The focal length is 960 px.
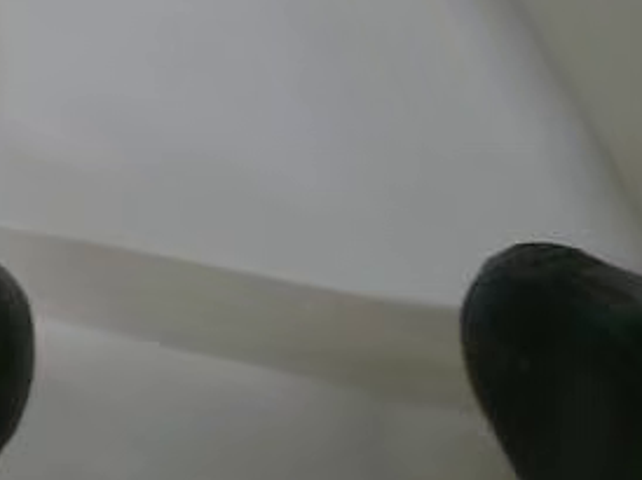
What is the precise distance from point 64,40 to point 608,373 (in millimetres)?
110

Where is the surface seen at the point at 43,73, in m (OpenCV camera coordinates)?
(-0.045, -0.027, 0.152)

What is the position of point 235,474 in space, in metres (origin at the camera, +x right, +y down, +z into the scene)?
(-0.010, 0.028, 0.114)

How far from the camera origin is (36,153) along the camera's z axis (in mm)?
143

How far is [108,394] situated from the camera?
12.1 centimetres

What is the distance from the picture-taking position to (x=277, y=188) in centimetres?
14.0

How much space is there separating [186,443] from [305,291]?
0.080 feet

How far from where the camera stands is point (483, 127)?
5.73 inches

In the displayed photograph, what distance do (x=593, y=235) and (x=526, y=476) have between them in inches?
2.04

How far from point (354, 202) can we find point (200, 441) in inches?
1.66

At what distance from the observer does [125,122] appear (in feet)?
0.479

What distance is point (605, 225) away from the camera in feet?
0.445

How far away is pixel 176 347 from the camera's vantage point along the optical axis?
12.4cm

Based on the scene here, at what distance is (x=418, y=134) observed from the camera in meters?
0.145

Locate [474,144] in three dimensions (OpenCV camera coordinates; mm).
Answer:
(22, -14, 144)

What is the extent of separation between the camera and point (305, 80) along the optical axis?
15.0 cm
